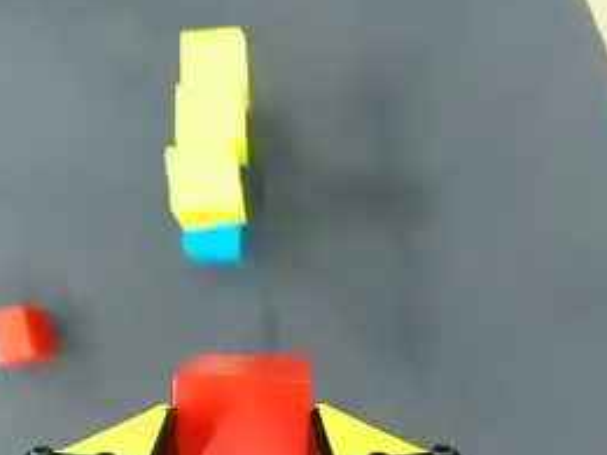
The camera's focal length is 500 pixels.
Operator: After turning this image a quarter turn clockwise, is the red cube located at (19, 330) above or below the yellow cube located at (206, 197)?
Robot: above
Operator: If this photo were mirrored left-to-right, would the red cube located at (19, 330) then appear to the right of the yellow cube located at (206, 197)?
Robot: yes
